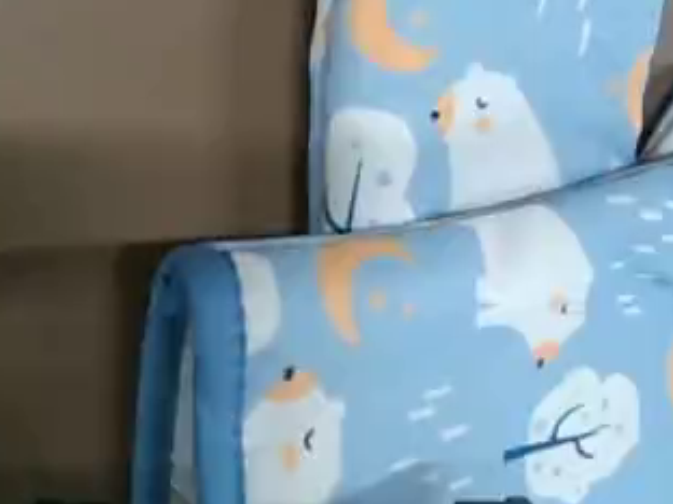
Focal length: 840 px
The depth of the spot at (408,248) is 0.176 meters.
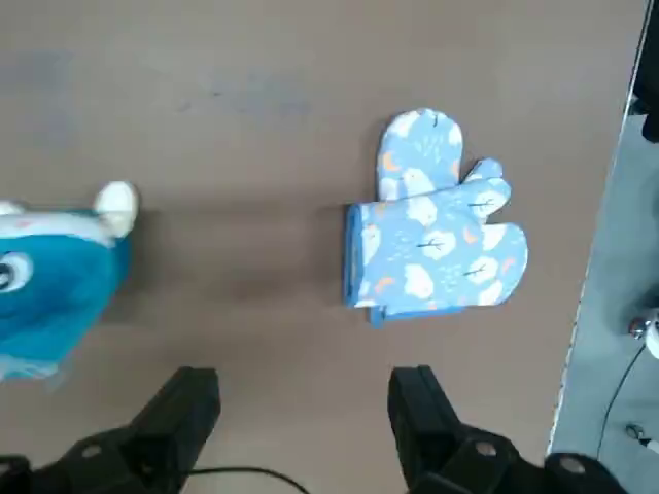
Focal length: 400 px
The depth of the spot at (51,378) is 0.442 meters.
